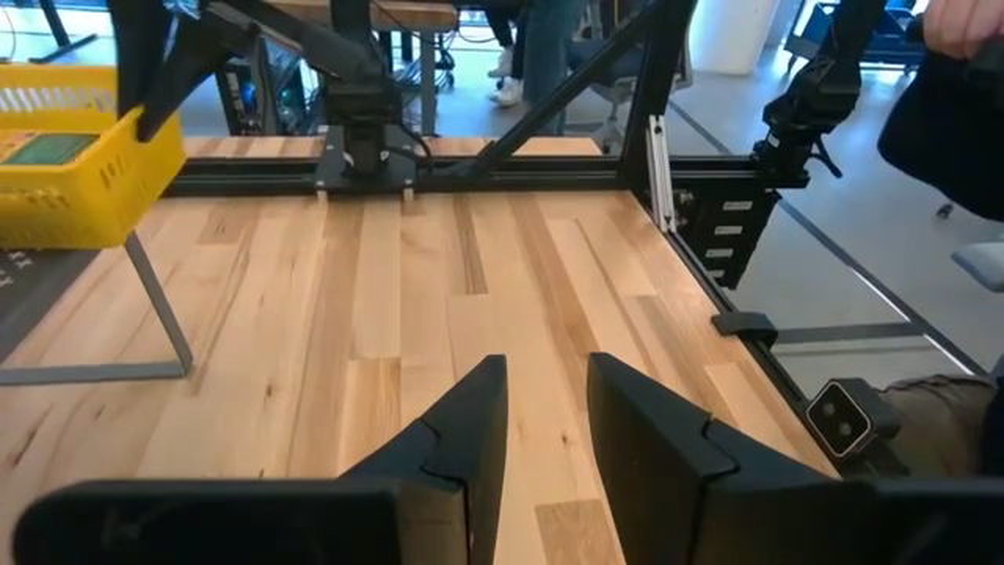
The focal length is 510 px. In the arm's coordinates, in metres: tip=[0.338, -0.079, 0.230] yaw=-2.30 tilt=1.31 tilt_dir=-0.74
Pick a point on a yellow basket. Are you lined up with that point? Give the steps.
Yellow basket: pixel (74, 204)
Where the gripper would land if lowered straight down: below the picture
Offset right in the picture ~ -0.217 m
Offset up in the picture ~ 0.140 m
Picture right, in the arm's axes = (cos(yaw), sin(yaw)) = (cos(-2.30), sin(-2.30)) = (-0.666, -0.746)
Picture up, in the arm's axes = (-sin(yaw), cos(yaw)) = (0.746, -0.666)
Move = offset right * picture right + offset up * picture up = -0.217 * (-0.666, -0.746) + 0.140 * (0.746, -0.666) = (0.249, 0.069) m
New position = tip + move = (0.338, -0.079) + (0.249, 0.069) = (0.587, -0.010) m
Length of the move = sqrt(0.249**2 + 0.069**2) = 0.258 m
Lined up (within 0.02 m)? 0.258 >= 0.02, so no
